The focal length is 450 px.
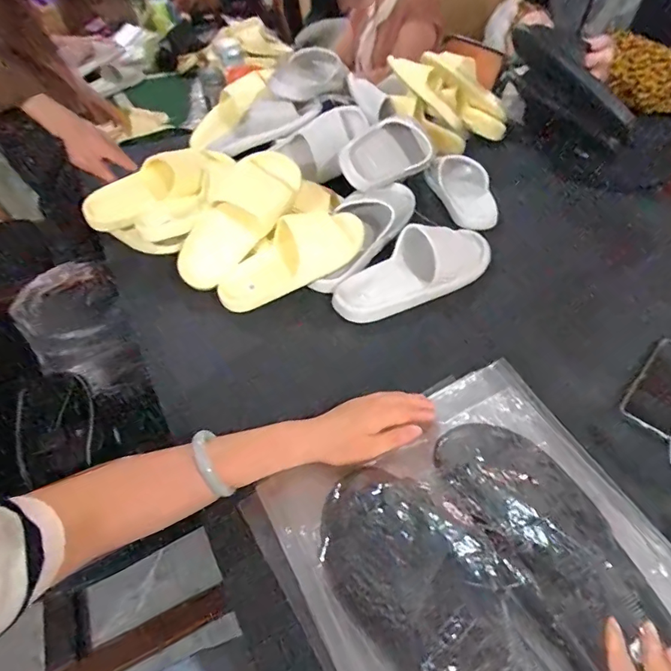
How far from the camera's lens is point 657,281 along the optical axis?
0.928 meters

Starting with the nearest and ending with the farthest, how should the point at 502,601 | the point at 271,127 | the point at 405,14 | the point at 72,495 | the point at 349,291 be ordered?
the point at 502,601, the point at 72,495, the point at 349,291, the point at 271,127, the point at 405,14

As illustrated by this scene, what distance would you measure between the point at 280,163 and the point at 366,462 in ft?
1.656

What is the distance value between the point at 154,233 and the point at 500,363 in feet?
1.805

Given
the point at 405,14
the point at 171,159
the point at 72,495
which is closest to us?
the point at 72,495

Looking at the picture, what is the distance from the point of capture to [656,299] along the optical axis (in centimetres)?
92.9

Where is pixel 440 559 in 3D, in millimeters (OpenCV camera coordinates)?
(89, 188, 370)

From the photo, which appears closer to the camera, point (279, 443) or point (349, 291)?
point (279, 443)

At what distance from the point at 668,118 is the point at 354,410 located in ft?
2.942

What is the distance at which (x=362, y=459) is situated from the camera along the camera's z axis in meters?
0.454

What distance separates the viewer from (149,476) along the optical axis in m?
0.431

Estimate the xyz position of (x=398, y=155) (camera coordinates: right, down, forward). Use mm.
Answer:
(121, -342, 840)

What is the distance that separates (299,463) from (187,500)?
11.1cm

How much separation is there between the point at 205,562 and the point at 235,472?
2.754 ft

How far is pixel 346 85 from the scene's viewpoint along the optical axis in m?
0.985

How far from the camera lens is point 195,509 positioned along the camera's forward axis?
1.446 ft

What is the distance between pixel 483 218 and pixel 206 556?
40.24 inches

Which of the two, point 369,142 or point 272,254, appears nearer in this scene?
point 272,254

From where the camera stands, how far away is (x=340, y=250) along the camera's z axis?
667mm

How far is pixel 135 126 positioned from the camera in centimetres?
144.9

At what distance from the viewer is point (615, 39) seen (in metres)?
0.742

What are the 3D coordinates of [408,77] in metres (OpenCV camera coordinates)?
(0.171, -0.596, 1.023)

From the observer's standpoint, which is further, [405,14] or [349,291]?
[405,14]
